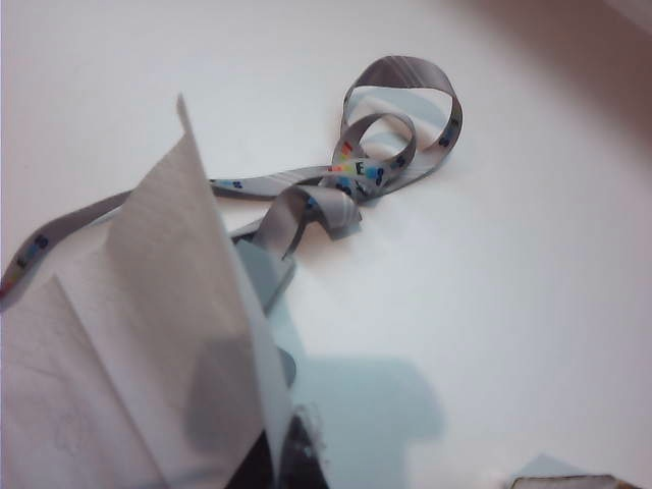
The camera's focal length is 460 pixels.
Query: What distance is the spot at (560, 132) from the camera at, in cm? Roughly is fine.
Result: It's about 25 centimetres away.
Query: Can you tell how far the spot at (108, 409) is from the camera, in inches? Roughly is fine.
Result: Somewhere near 6 inches.
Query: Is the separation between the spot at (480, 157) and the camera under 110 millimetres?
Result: no
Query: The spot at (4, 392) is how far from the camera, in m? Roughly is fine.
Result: I'd say 0.15 metres.
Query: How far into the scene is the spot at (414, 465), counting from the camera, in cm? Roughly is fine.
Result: Roughly 17 centimetres.
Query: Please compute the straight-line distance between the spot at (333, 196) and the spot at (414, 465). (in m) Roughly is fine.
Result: 0.11 metres
